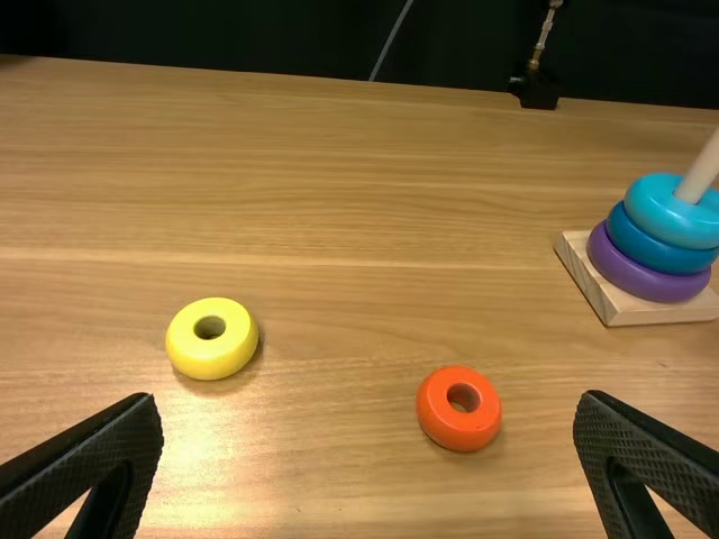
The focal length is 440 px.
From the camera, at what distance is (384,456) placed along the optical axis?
0.213 meters

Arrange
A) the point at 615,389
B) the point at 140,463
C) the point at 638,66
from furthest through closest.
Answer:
1. the point at 638,66
2. the point at 615,389
3. the point at 140,463

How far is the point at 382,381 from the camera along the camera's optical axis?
245mm

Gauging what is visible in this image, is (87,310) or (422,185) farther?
(422,185)

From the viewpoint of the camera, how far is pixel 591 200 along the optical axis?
0.410 metres

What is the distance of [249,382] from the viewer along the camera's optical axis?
236mm

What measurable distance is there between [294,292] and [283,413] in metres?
0.086

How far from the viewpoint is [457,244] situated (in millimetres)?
341

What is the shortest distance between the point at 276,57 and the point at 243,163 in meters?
0.246

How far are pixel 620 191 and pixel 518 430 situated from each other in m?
0.307

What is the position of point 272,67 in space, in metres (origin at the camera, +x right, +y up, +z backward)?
(-0.119, 0.262, -0.573)

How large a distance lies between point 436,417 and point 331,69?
1.658 ft

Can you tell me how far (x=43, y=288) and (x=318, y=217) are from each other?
0.619 feet

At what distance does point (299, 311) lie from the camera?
0.905 ft

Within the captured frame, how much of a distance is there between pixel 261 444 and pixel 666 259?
0.256m

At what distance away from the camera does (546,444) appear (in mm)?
226

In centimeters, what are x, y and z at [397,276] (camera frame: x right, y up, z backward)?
(2.3, -0.6, -30.8)

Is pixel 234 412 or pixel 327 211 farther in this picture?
pixel 327 211

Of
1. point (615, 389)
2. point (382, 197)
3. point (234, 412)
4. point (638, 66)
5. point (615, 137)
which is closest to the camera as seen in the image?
point (234, 412)

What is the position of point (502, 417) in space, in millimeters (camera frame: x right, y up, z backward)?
(75, -80, -235)

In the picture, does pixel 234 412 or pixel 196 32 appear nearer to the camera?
pixel 234 412

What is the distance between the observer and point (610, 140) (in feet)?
1.685

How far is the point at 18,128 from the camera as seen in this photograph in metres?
0.402
